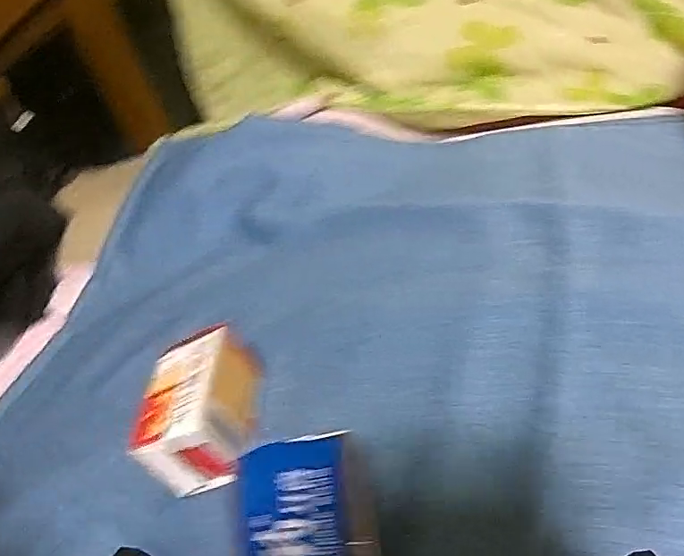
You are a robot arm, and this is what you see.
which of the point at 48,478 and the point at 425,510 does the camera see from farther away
point at 48,478
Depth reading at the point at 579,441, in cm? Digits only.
20.6
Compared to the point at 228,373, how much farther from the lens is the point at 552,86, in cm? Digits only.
32.9
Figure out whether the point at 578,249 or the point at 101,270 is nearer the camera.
point at 578,249
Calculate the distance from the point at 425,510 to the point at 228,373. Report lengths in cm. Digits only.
13.9
